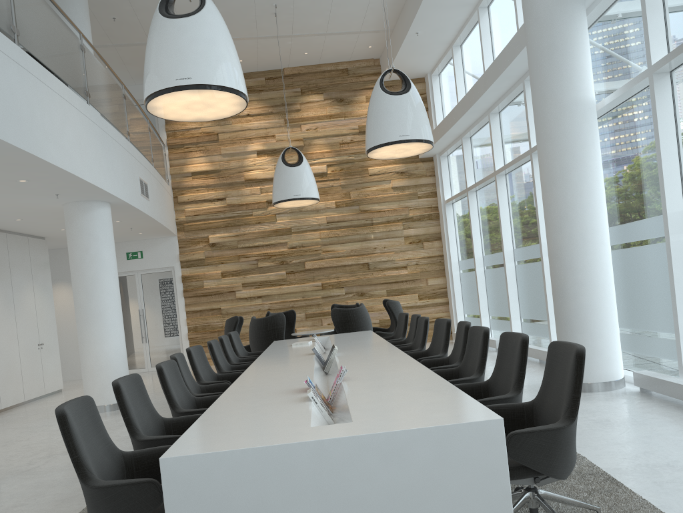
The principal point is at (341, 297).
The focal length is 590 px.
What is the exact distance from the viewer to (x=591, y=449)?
4409 millimetres

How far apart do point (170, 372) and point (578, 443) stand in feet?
10.6

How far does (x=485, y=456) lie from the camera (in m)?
2.59

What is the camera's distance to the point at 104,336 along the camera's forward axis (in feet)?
28.4

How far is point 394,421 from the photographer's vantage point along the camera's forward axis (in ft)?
8.99

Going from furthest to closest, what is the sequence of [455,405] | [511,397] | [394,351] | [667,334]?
1. [667,334]
2. [394,351]
3. [511,397]
4. [455,405]

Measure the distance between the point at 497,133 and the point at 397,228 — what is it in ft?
12.8

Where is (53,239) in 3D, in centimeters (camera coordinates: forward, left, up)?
(1224, 597, 120)

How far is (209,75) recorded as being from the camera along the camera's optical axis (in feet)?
15.5

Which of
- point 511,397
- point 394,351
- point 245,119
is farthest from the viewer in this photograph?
point 245,119

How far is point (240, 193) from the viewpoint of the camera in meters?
13.8

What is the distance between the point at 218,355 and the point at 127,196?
3712 millimetres

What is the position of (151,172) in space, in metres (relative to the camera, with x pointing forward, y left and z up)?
(11.24, 3.61, 2.38)

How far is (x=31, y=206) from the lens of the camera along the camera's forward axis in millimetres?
8608

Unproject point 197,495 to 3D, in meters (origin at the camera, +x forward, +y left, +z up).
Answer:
(2.54, 0.62, -0.85)

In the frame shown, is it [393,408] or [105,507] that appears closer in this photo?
[105,507]

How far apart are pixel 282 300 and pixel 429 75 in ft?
20.3

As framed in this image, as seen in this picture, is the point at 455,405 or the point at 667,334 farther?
the point at 667,334

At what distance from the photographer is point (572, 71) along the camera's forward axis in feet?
20.9

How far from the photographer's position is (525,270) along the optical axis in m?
9.95

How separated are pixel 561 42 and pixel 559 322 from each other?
304 cm

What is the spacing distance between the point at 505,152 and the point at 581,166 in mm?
4101

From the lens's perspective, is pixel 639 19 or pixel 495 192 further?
pixel 495 192
